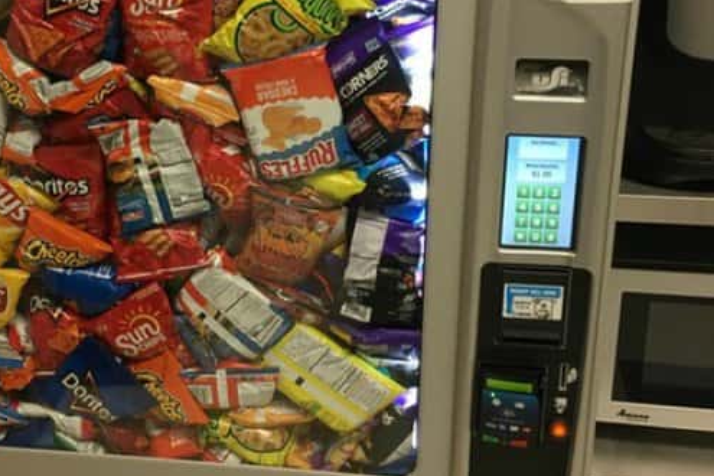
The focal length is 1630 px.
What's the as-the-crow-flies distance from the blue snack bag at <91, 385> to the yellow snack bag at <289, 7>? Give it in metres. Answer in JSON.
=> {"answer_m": 0.691}
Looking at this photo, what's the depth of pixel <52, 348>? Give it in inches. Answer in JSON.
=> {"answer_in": 101.4}
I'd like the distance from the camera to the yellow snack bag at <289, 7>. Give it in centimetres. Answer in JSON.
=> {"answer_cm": 236.8}
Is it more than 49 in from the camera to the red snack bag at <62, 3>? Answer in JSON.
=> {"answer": true}
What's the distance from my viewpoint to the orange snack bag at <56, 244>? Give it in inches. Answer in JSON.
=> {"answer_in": 98.6}
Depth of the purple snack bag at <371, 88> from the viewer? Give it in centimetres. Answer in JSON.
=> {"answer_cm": 239.1}
